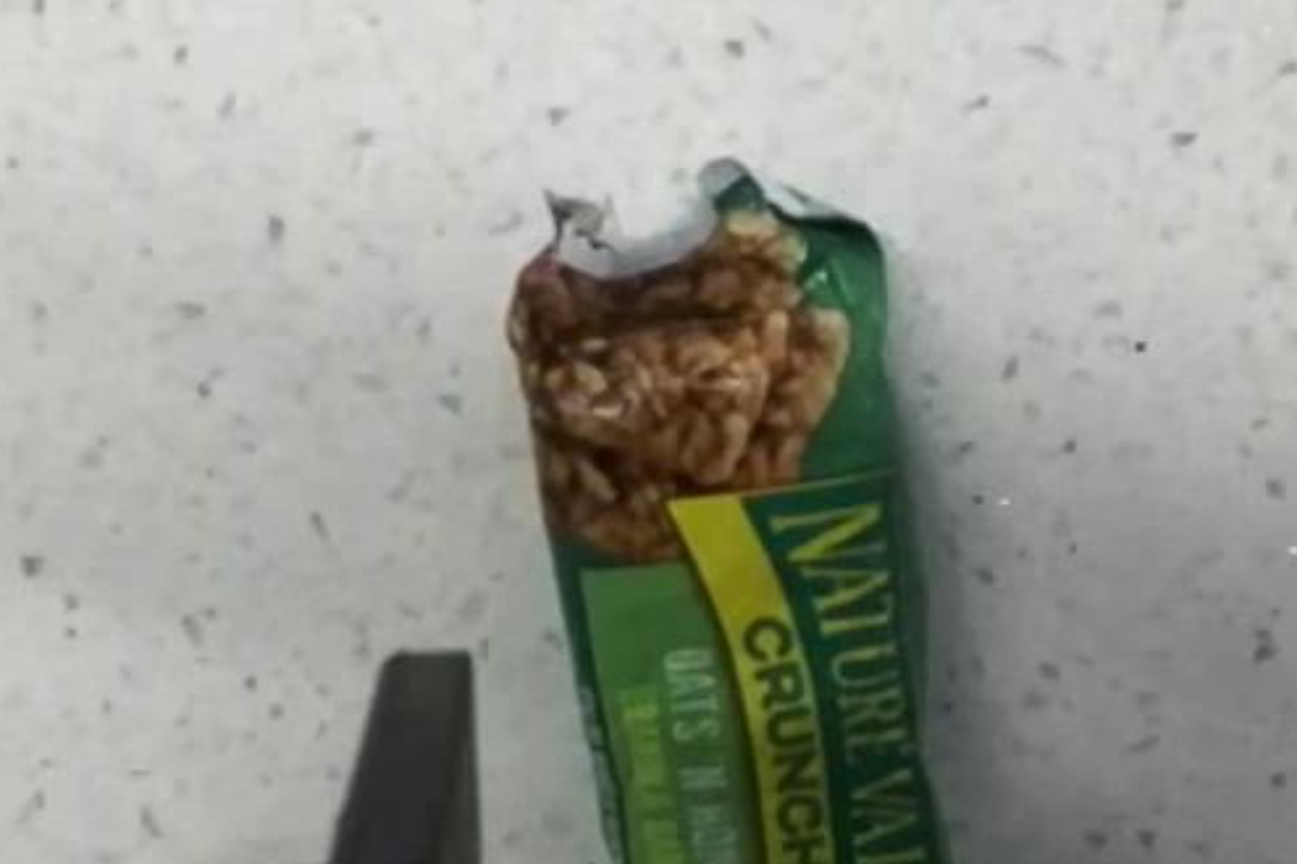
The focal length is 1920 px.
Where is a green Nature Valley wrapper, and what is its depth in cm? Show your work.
Position in the image: (689, 337)
Edges: (581, 692), (923, 637)
Apparent span = √((923 - 581)² + (692 - 637)²) = 346 px
Physical span ≈ 3.8 cm
Distance from the camera = focal length × physical span / apparent span = 1920 × 3.8 / 346 = 21.1 cm
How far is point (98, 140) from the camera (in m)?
0.23
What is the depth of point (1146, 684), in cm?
23.4
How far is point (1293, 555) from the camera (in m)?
0.23
